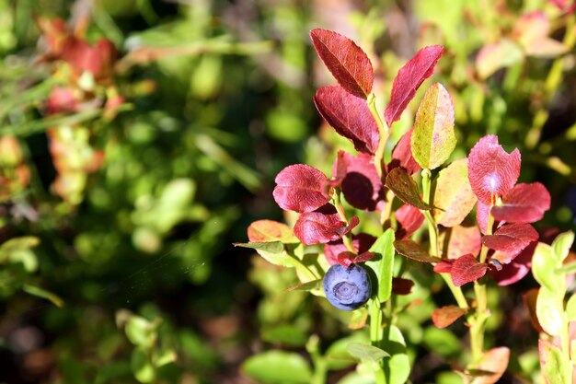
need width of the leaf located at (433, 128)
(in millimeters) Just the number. 7
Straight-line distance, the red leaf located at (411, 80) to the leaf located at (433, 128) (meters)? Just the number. 0.009
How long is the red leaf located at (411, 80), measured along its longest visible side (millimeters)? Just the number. 14
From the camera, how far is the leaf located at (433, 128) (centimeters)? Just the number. 16.5
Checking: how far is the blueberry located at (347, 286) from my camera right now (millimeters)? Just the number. 164
